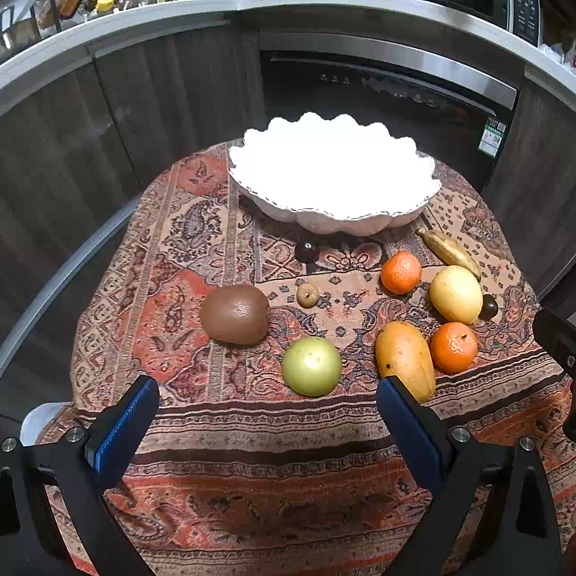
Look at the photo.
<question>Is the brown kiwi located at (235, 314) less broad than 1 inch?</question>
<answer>No.</answer>
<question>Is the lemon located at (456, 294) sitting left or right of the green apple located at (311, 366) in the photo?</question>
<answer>Right.</answer>
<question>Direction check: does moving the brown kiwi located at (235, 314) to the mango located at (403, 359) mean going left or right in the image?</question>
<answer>Right.</answer>
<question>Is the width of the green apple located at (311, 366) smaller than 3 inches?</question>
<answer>Yes.</answer>
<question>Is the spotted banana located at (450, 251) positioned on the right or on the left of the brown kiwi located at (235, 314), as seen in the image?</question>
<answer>Right.</answer>
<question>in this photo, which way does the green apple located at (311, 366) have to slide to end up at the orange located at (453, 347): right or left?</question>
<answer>Right.</answer>
